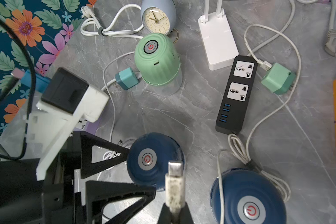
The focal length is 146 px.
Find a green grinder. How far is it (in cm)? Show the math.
Position in the image: (157, 60)
Endpoints: (141, 73), (178, 55)
Apparent size = √((178 - 141)² + (73 - 55)²) = 41 px
Physical size ≈ 7.9 cm
Distance = focal length × physical size / apparent size = 146 × 7.9 / 41 = 28.1 cm
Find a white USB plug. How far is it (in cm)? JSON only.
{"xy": [174, 178], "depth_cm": 7.7}
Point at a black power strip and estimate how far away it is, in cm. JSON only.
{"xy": [236, 95], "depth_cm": 29.1}
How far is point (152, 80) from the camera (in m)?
0.299
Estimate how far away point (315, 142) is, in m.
0.264
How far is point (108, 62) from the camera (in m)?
0.451
